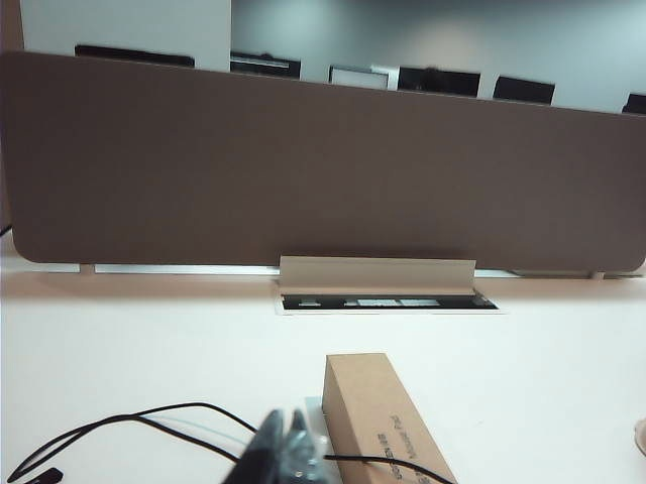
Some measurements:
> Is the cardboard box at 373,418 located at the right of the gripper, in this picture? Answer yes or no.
Yes
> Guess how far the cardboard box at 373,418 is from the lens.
39.9 cm
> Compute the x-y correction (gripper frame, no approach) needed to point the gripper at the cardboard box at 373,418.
Right by 4.4 cm / down by 24.8 cm
